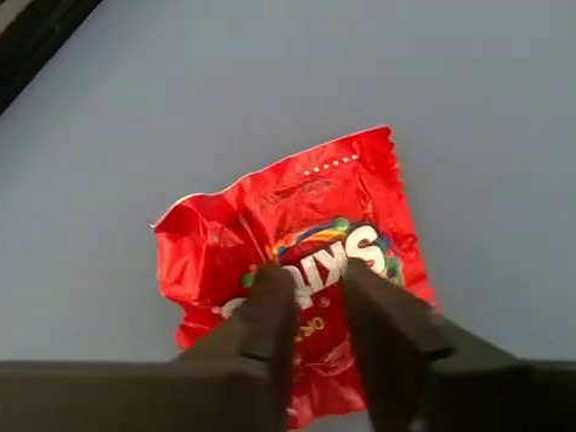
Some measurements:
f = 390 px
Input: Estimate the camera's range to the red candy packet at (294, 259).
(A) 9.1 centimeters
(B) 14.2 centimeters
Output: (A) 9.1 centimeters
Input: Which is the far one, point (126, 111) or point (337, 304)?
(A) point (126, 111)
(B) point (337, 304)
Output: (A) point (126, 111)
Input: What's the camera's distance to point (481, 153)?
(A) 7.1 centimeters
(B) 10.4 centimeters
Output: (B) 10.4 centimeters
